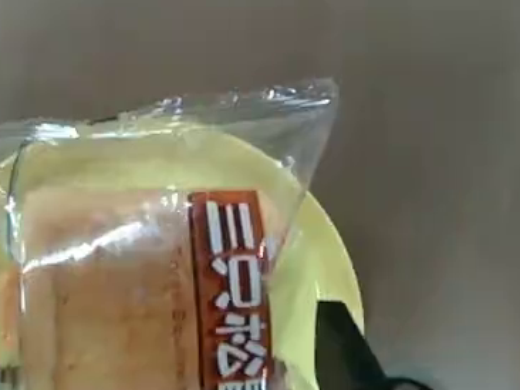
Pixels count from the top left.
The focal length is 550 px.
what sideways move puts the gripper in line with the yellow plate near x=314, y=269 (mm)? Return JSON. Positive means right.
Answer:
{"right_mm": 62}
Along the direction of approach, how far does the yellow plate near x=314, y=269 lie ahead of the tips (mm)? Return JSON.
Answer:
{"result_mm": 79}
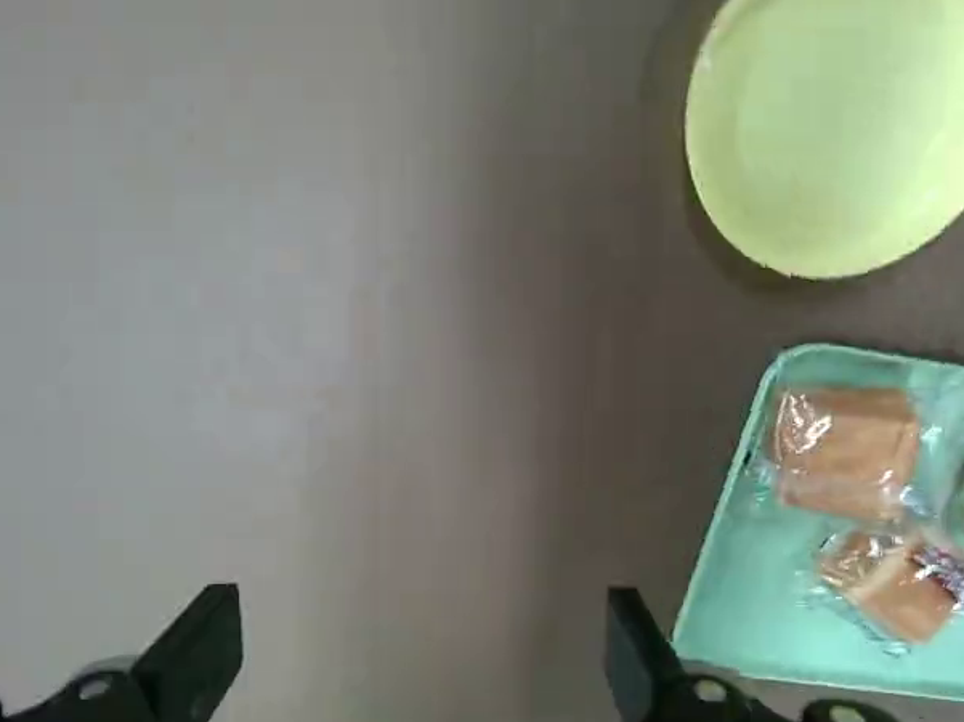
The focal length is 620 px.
what sideways move puts the gripper in line with the yellow plate near x=830, y=105 (mm)? Return JSON. Use signs: + is right.
Answer:
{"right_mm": 216}
Along the direction of approach, how far does the yellow plate near x=830, y=105 lie ahead of the tips (mm)? Return JSON.
Answer:
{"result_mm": 225}
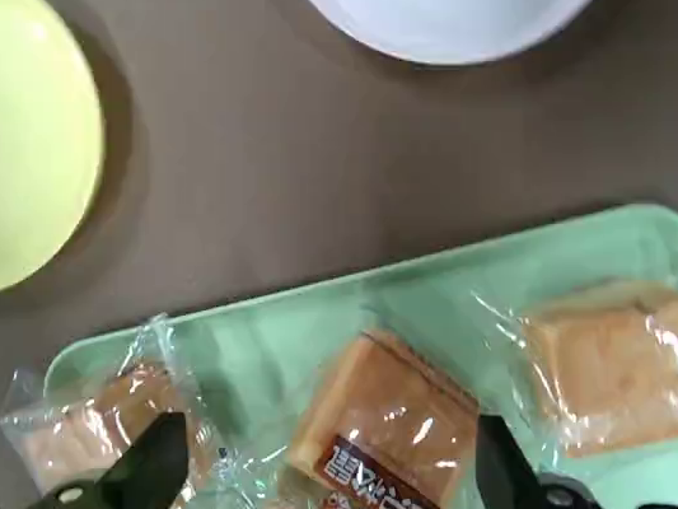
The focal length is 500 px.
what sideways move puts the gripper in line with the yellow plate near x=26, y=113 (mm)? Return JSON. Count right as positive.
Answer:
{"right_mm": -182}
Along the direction of approach, how far does the yellow plate near x=26, y=113 lie ahead of the tips (mm)? Return JSON.
Answer:
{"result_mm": 131}
